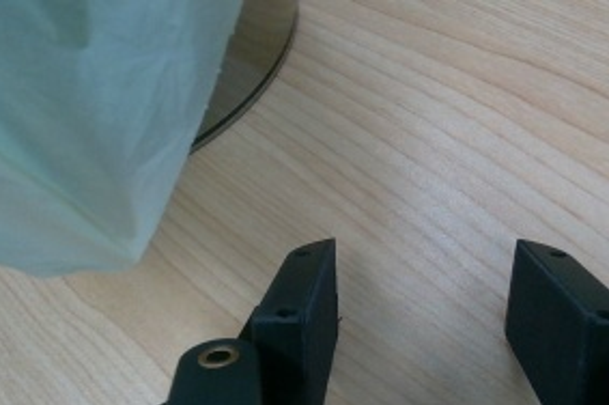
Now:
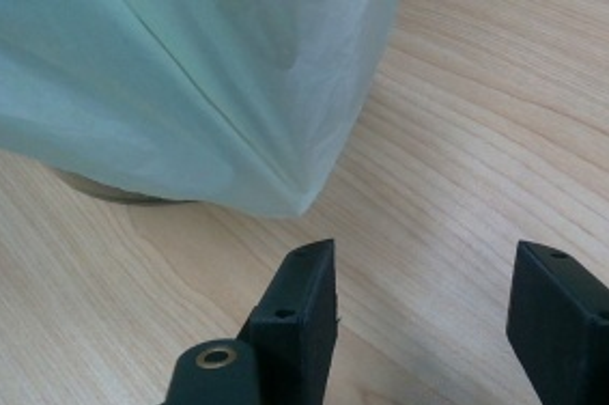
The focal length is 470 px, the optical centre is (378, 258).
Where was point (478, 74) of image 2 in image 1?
[440, 23]
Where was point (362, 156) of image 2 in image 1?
[299, 129]
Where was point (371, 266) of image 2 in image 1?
hidden
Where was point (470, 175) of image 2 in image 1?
[429, 148]
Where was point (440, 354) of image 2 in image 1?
[391, 378]
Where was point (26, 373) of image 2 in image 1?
out of view
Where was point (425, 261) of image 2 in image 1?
[373, 259]
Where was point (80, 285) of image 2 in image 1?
out of view
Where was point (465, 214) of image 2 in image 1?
[424, 197]
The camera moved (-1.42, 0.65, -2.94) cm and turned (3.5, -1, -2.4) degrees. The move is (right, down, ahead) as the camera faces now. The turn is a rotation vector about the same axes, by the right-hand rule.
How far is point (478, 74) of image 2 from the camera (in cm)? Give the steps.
In image 1: (440, 23)
Lens distortion: small
With the camera's turn undone = (440, 23) rotated by (-3.5, 1, 2.4) degrees = (455, 60)
Parallax in x = 455 - 478 = -23 px
Pixels from centre = 455 - 378 = 77 px
Depth = (focal length × move right - pixels from centre × move ahead) / parallax = (470 × (-1.42) - 77 × (-2.94)) / (-23) = (-667.4 - (-226.38)) / (-23) = -441.02 / (-23) = 19.2 cm
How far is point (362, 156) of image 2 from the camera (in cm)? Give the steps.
In image 1: (299, 129)
Lens distortion: small
With the camera's turn undone = (299, 129) rotated by (-3.5, 1, 2.4) degrees = (313, 157)
Parallax in x = 313 - 362 = -49 px
Pixels from centre = 313 - 378 = -65 px
Depth = (focal length × move right - pixels from centre × move ahead) / parallax = (470 × (-1.42) - (-65) × (-2.94)) / (-49) = (-667.4 - 191.1) / (-49) = -858.5 / (-49) = 17.5 cm
